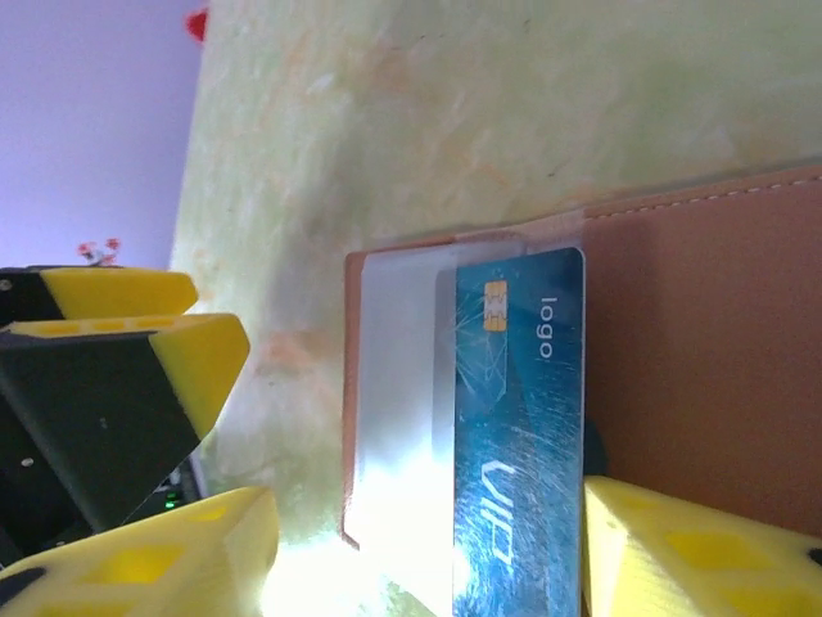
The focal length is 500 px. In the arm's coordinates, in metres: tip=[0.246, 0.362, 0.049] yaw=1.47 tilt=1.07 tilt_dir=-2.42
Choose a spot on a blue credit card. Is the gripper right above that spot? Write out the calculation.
Blue credit card: pixel (520, 424)
Where the gripper would land: (493, 494)
Gap right in the image: about 0.011 m
Gap up in the image: about 0.014 m
Image right, in the arm's axes = (cos(yaw), sin(yaw)) = (cos(1.47), sin(1.47)) = (0.101, 0.995)
Image up, in the arm's axes = (-sin(yaw), cos(yaw)) = (-0.995, 0.101)
Move = gap right * image right + gap up * image up = 0.011 * (0.101, 0.995) + 0.014 * (-0.995, 0.101) = (-0.013, 0.012) m
Goal = tip + move = (0.246, 0.362) + (-0.013, 0.012) = (0.233, 0.374) m
Length of the move = sqrt((-0.013)^2 + 0.012^2) = 0.018 m
Lined up (within 0.02 m)? 0.018 < 0.02, so yes
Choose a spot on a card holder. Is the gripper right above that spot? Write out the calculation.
Card holder: pixel (694, 347)
Where the gripper would land: (493, 494)
Gap right in the image: about 0.036 m
Gap up in the image: about 0.027 m
Image right, in the arm's axes = (cos(yaw), sin(yaw)) = (cos(1.47), sin(1.47)) = (0.101, 0.995)
Image up, in the arm's axes = (-sin(yaw), cos(yaw)) = (-0.995, 0.101)
Move = gap right * image right + gap up * image up = 0.036 * (0.101, 0.995) + 0.027 * (-0.995, 0.101) = (-0.023, 0.039) m
Goal = tip + move = (0.246, 0.362) + (-0.023, 0.039) = (0.223, 0.401) m
Length of the move = sqrt((-0.023)^2 + 0.039^2) = 0.045 m
Lined up (within 0.02 m)? 0.045 >= 0.02, so no
